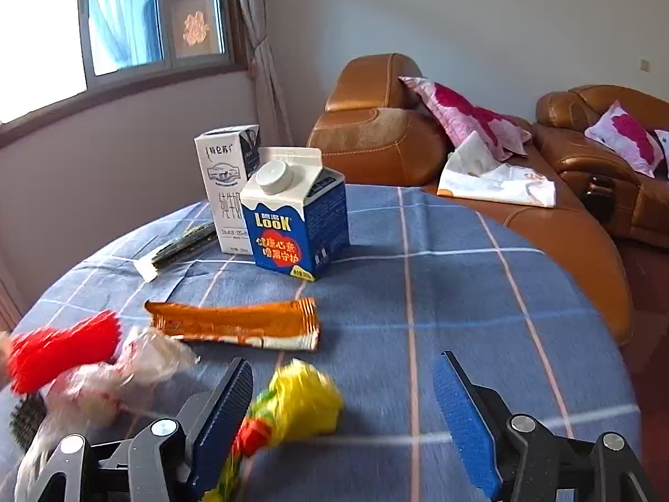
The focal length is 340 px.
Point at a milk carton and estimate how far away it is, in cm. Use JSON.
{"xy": [292, 200], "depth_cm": 26.3}
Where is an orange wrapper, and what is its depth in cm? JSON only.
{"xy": [280, 326], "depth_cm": 24.0}
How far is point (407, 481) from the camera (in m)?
0.144
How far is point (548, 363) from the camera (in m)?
0.184
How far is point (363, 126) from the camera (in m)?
1.048
